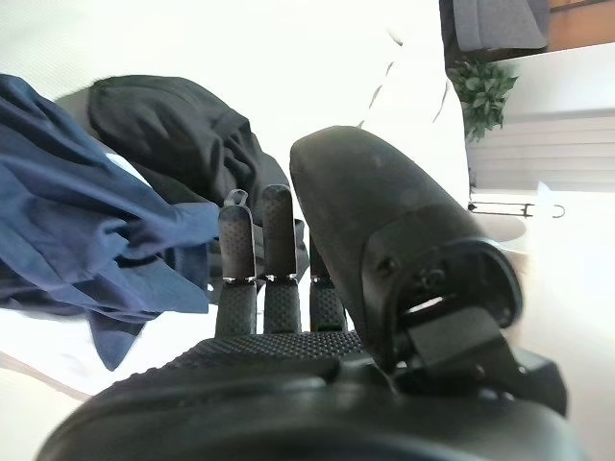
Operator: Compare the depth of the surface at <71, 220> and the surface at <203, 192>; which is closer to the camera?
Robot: The surface at <71, 220> is closer to the camera.
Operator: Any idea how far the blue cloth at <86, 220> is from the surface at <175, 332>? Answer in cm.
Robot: roughly 24.1 centimeters
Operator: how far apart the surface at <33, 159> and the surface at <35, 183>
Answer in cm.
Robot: The distance is about 1.7 centimeters.
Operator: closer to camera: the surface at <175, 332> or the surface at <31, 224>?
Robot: Going with the surface at <31, 224>.
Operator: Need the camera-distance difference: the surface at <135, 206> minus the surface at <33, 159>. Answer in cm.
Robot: By about 4.4 centimeters.
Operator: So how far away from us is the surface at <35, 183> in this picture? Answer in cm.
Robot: It's 21.0 centimeters away.
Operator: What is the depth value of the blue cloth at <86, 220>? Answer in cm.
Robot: The blue cloth at <86, 220> sits about 23.0 centimeters away.
